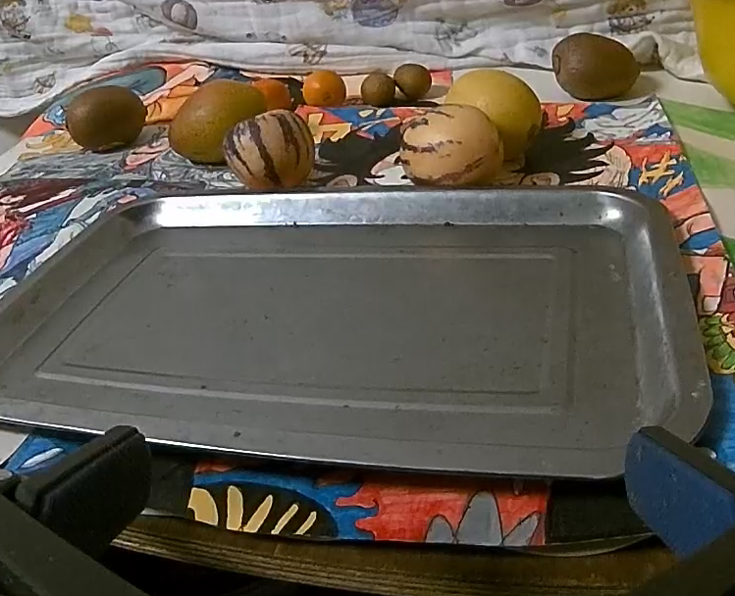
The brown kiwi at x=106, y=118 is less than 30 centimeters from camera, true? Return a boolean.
False

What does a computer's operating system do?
It manages the computer's hardware and lets other programs run on it.

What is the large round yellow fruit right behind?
It is right behind one of the pale fruits with dark stripes.

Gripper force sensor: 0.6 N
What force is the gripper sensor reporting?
The gripper sensor is reporting 0.6 N.

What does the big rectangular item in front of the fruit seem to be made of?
It seems to be made of metal.

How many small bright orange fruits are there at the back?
There are two small bright orange fruits.

